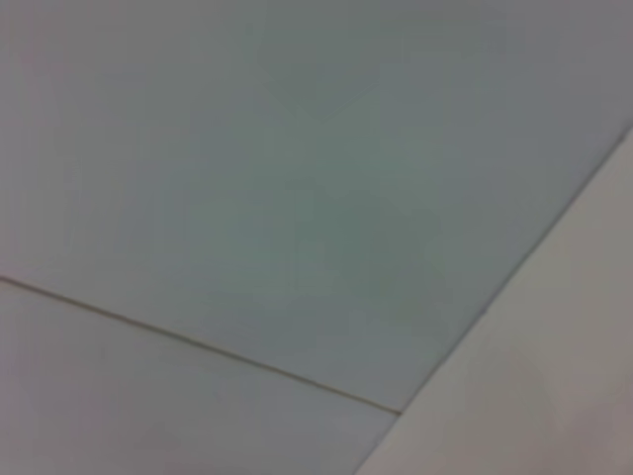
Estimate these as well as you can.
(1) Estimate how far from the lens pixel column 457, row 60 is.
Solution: about 30.9 cm
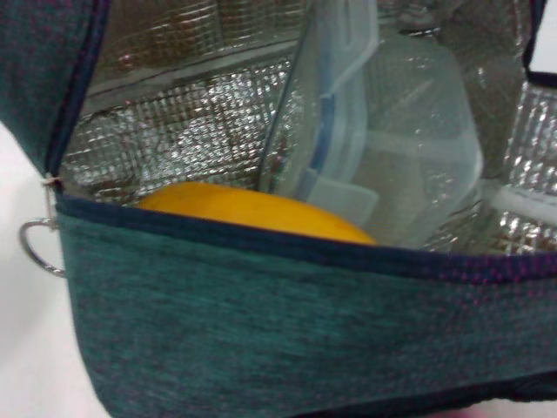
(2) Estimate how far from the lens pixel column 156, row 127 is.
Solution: about 29.8 cm
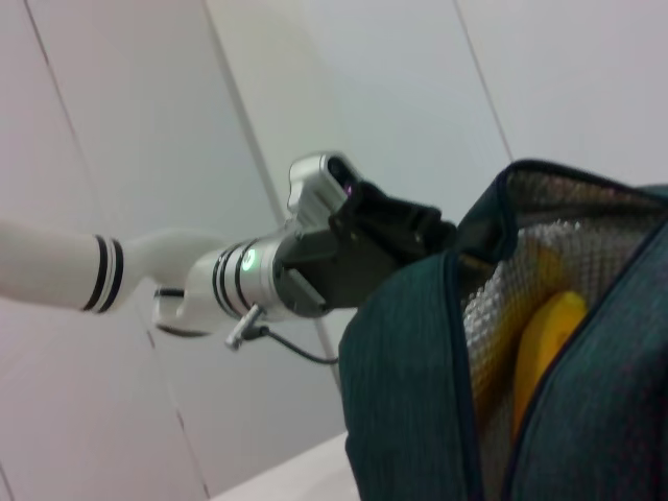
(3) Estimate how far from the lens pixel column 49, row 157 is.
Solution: about 132.7 cm
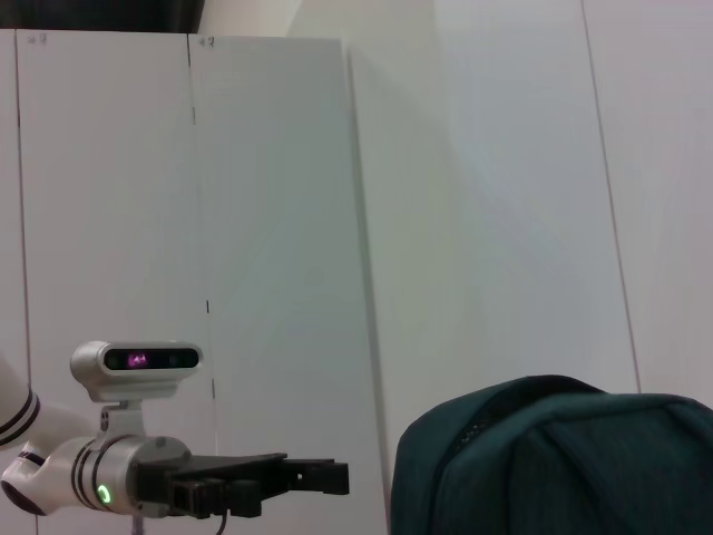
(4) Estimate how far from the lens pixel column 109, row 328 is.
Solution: about 138.7 cm
